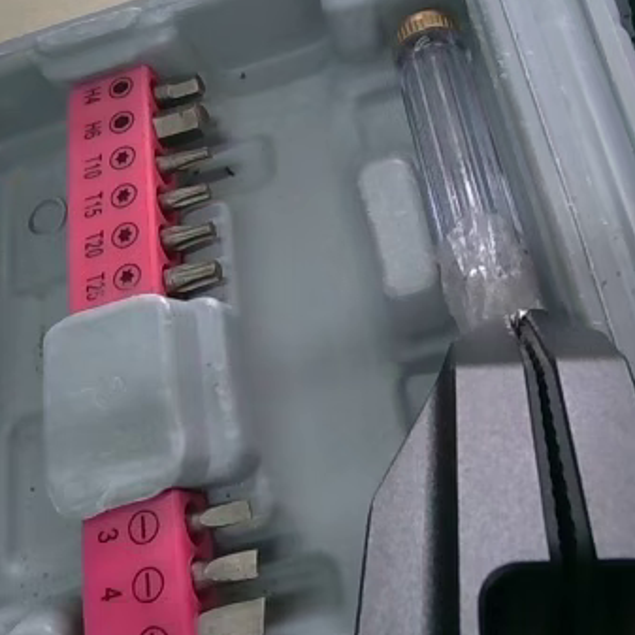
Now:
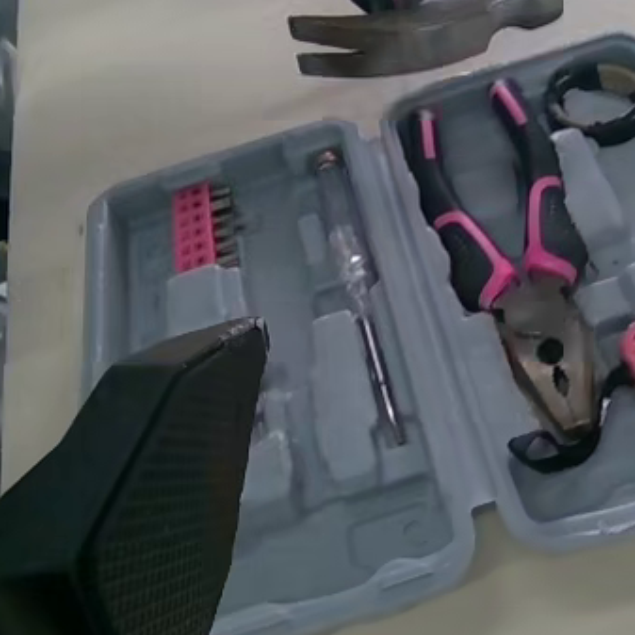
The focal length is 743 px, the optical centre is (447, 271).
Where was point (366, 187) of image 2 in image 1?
[533, 99]
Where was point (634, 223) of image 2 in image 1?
out of view
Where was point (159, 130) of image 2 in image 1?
out of view
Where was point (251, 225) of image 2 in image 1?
[251, 169]
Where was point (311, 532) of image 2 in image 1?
out of view
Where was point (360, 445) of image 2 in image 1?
out of view
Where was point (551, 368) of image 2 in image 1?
out of view
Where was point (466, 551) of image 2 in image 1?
out of view
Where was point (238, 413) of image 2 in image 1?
on the gripper
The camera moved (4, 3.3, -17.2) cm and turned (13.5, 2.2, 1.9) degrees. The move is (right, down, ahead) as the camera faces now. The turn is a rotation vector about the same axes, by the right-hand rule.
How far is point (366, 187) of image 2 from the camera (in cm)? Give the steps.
Same point in image 1: (533, 99)
Lens distortion: small
Without the rotation = (533, 99) rotated by (-13.5, -2.2, -1.9) degrees = (500, 275)
Shift in x = 500 − 366 = 134 px
Pixels from centre = 500 − 447 = 53 px
Depth = (focal length × move right − pixels from centre × move ahead) / shift = (743 × 4 − 53 × (-17.2)) / 134 = (2972 − (-911.6)) / 134 = 3883.6 / 134 = 29.0 cm
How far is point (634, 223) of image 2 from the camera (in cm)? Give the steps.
Same point in image 1: out of view, so can't triangulate
Estimated depth ≈ 27.3 cm
